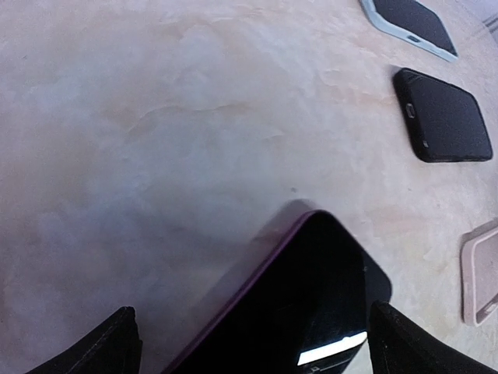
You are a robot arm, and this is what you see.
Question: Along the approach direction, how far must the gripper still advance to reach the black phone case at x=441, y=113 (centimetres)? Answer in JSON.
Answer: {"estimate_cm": 12.5}

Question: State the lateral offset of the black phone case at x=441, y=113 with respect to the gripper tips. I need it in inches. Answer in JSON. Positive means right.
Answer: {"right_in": 6.1}

